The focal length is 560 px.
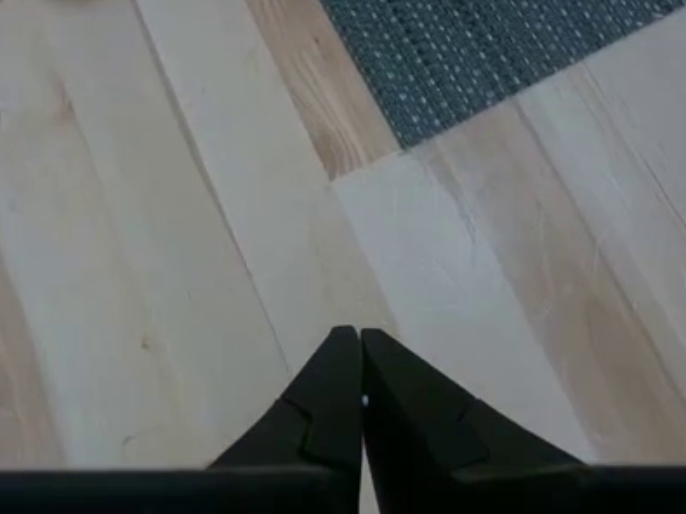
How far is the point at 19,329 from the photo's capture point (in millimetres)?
223

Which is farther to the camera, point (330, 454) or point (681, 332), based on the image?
point (681, 332)

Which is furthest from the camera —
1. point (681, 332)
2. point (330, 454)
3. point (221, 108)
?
point (221, 108)

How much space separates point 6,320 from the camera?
22.4cm

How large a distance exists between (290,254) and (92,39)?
0.133 metres

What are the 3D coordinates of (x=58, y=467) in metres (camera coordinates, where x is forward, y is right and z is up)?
(0.219, -0.115, -0.085)

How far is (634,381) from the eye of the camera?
205mm

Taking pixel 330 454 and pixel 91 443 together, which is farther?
pixel 91 443

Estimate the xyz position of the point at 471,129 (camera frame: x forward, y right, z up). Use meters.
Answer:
(0.223, 0.050, 0.050)

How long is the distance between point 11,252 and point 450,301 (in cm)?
18.2

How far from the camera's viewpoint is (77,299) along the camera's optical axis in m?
0.224

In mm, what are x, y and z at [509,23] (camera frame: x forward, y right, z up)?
(228, 66, 93)

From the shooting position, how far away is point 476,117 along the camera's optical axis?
0.733 feet

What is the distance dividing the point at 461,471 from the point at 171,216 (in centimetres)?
19.1

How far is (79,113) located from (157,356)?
0.365 ft

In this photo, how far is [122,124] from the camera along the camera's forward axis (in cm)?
23.4

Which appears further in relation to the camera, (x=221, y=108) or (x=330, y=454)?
(x=221, y=108)

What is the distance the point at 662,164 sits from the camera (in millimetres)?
216

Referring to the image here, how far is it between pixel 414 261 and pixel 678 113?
113 millimetres

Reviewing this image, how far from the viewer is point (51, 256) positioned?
0.227 m

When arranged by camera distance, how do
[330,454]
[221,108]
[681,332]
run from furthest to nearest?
1. [221,108]
2. [681,332]
3. [330,454]

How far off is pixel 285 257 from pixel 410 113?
7.6cm

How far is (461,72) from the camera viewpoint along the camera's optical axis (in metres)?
0.227
